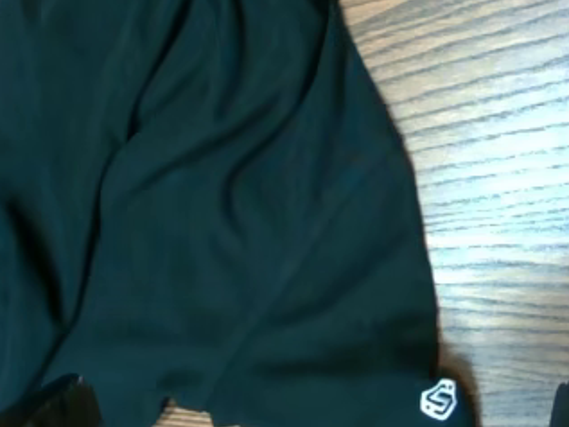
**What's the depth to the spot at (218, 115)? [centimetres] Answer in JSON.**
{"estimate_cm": 33.7}

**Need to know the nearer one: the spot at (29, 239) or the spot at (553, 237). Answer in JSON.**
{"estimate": "spot at (553, 237)"}

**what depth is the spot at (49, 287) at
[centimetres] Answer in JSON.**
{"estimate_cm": 39.3}

